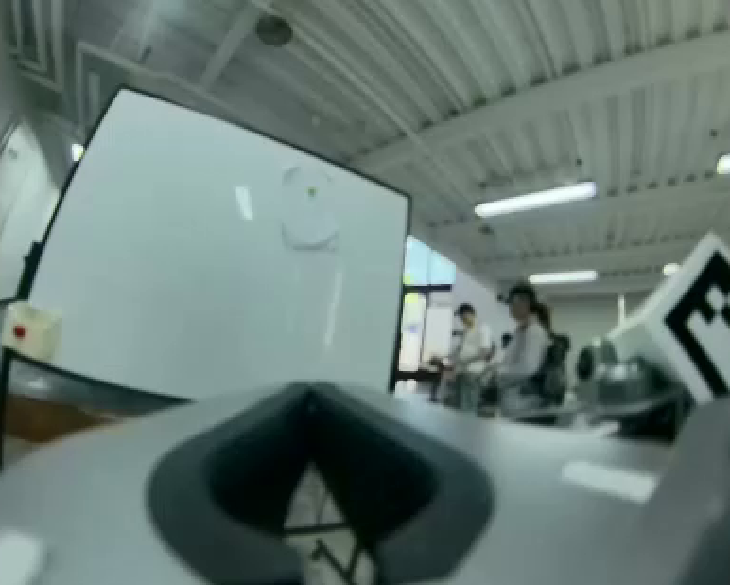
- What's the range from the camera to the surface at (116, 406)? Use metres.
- 1.492 metres
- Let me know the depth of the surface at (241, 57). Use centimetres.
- 153.0 centimetres
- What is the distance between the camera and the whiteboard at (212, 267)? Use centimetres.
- 75.5 centimetres
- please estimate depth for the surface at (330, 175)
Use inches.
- 39.2 inches
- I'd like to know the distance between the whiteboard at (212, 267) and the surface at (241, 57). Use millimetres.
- 1884 millimetres
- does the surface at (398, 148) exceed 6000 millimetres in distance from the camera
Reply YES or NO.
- NO
